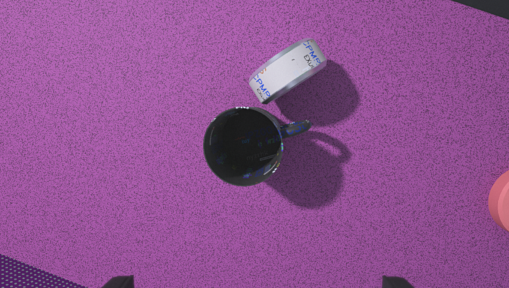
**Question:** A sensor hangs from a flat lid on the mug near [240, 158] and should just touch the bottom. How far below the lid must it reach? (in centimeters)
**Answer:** 9.0 cm

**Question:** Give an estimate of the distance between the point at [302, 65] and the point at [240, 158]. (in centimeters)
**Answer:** 14.8 cm

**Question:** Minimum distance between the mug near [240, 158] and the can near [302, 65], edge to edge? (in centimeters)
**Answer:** 0.6 cm

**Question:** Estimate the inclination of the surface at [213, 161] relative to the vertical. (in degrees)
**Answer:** 0 degrees

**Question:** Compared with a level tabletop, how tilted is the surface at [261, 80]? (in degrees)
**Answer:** 42 degrees

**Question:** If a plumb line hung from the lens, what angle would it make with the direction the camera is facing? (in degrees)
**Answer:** 9 degrees

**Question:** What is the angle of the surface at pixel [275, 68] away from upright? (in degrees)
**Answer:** 76 degrees

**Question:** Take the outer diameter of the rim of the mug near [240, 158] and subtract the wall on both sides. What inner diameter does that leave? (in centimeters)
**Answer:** 7.6 cm

